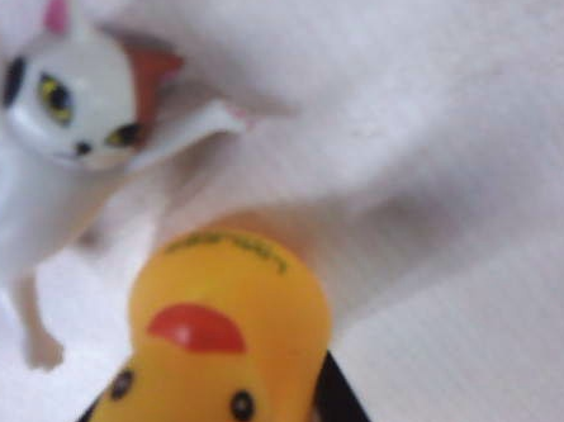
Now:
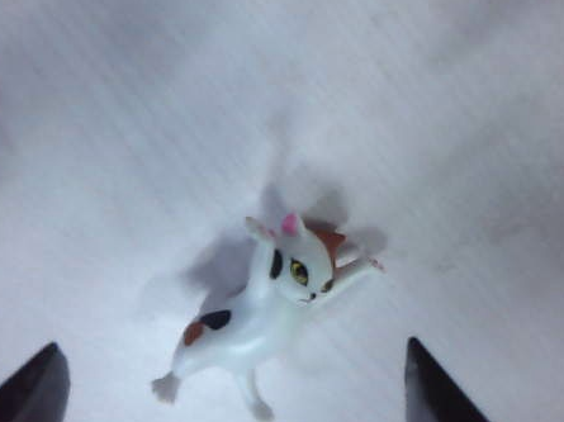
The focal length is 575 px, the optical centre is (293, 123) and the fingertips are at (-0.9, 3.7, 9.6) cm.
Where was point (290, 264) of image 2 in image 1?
[38, 83]
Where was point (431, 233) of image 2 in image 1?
[345, 68]
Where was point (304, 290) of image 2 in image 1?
[63, 136]
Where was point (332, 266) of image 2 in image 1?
[139, 102]
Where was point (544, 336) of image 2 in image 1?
[529, 264]
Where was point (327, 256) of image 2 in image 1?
[130, 82]
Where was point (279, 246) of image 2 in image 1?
[25, 51]
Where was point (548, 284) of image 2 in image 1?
[544, 175]
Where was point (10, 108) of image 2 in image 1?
out of view
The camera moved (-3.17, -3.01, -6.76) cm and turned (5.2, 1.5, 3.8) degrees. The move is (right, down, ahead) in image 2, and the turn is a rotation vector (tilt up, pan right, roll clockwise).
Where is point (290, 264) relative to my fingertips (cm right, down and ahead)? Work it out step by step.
Match in image 1: (38, 83)
Lens distortion: small
Corrected for the turn = (38, 83) rotated by (-5.2, -1.5, -3.8) degrees = (20, 153)
Shift in x = 20 - 290 = -270 px
Pixels from centre = 20 - 293 = -273 px
Depth = (focal length * move right - pixels from centre * move ahead) / shift = (575 * (-3.17) - (-273) * (-6.76)) / (-270) = (-1822.75 - 1845.48) / (-270) = -3668.23 / (-270) = 13.6 cm
Right of the camera = (x - centre x) * depth / focal length = (290 - 293) * 13.6 / 575 = -0.1 cm
Down from the camera = (y - centre y) * depth / focal length = (264 - 123) * 13.6 / 575 = 3.3 cm
Offset = (right, down, depth) - fingertips = (-0.1, 3.3, 13.6) - (-0.9, 3.7, 9.6) = (0.8, -0.4, 4.0) cm
Would closing now pinch that exact spot? no
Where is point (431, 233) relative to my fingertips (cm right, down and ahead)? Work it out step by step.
Match in image 1: (345, 68)
Lens distortion: small
Corrected for the turn = (345, 68) rotated by (-5.2, -1.5, -3.8) degrees = (328, 118)
Shift in y = 118 - 233 = -115 px
Pixels from centre = 118 - 123 = -5 px
Depth = (focal length * move down - pixels from centre * move ahead) / shift = (575 * (-3.01) - (-5) * (-6.76)) / (-115) = (-1730.75 - 33.8) / (-115) = -1764.55 / (-115) = 15.3 cm
Right of the camera = (x - centre x) * depth / focal length = (431 - 293) * 15.3 / 575 = 3.7 cm
Down from the camera = (y - centre y) * depth / focal length = (233 - 123) * 15.3 / 575 = 2.9 cm
Offset = (right, down, depth) - fingertips = (3.7, 2.9, 15.3) - (-0.9, 3.7, 9.6) = (4.6, -0.8, 5.7) cm
Would closing now pinch that exact spot? no
